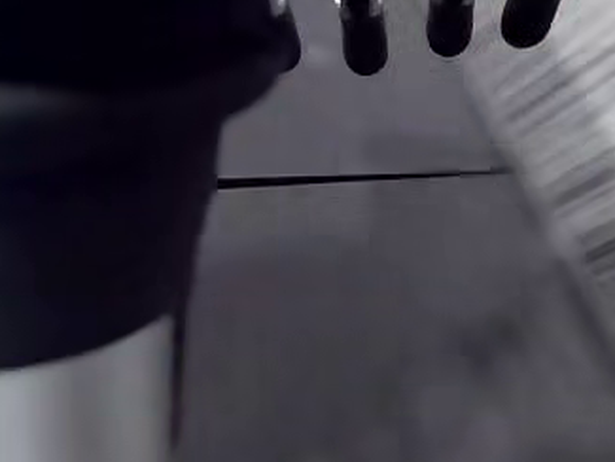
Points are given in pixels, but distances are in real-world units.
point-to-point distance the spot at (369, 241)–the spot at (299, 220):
4.4 cm
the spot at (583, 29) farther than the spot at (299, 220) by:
33.0 cm
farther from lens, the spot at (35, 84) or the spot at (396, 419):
The spot at (396, 419)
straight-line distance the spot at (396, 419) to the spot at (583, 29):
55.0 cm
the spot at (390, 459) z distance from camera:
26.1 cm
